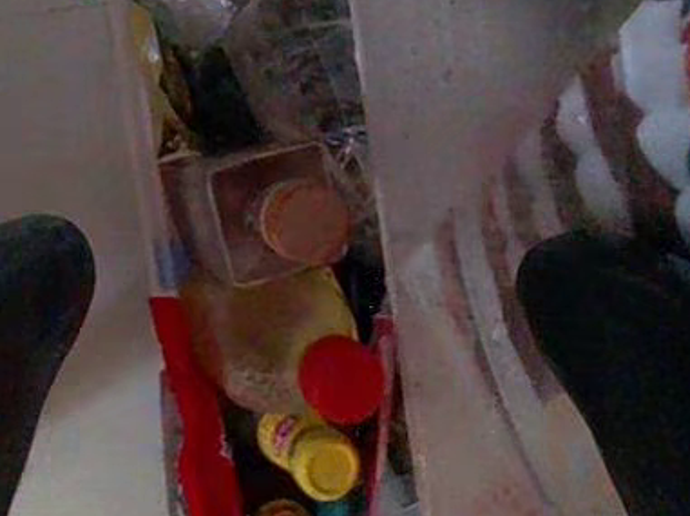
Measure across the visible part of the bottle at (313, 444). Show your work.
Real size ≈ 2.8 cm
Edges: (290, 469), (330, 427)
Size in pixels = √((330 - 290)² + (469 - 427)²) = 58 px
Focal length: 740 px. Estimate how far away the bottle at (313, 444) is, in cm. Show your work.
Depth = focal length · real size / size in pixels = 740 · 2.8 / 58 = 35.7 cm
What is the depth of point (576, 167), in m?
0.10
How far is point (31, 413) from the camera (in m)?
0.08
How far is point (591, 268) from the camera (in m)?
0.08
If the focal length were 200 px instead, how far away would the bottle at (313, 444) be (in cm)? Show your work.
Depth = focal length · real size / size in pixels = 200 · 2.8 / 58 = 9.7 cm
